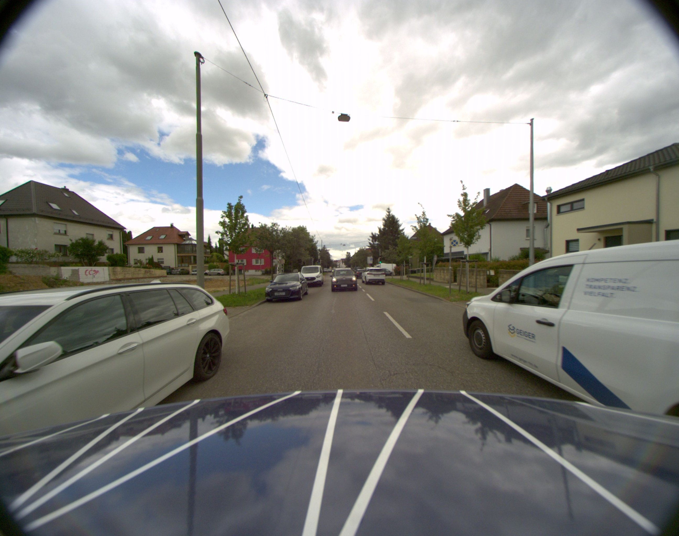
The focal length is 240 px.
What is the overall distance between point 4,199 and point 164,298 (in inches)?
1925

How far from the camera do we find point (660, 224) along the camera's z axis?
519 inches

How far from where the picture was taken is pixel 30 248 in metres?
28.9

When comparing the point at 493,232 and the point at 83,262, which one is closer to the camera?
the point at 493,232

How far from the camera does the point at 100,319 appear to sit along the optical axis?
2.23 m

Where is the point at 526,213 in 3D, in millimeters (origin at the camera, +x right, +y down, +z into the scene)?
(20959, -6443, 26879)

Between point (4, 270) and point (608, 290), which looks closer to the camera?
point (608, 290)

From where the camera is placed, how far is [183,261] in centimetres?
6060

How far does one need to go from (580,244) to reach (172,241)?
7099 cm

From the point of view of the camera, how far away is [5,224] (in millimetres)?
28874

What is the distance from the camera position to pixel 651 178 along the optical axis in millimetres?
13505

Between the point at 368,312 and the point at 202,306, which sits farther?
the point at 368,312

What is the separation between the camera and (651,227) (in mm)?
13547

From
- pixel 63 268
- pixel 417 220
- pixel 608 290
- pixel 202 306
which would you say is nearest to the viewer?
pixel 608 290

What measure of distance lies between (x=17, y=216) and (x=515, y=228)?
192 feet

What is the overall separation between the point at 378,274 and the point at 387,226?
38.4 meters

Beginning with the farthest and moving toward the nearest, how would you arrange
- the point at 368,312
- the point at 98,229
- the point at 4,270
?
1. the point at 98,229
2. the point at 4,270
3. the point at 368,312

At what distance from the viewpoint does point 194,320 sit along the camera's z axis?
355cm

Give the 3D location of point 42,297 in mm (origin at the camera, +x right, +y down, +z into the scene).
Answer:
(-20113, 1831, 16053)

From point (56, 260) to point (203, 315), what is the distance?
43.6 meters

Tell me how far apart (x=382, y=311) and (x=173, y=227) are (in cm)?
6996

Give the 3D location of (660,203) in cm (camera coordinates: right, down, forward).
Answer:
(1766, -369, 1318)

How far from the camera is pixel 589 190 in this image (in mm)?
16628
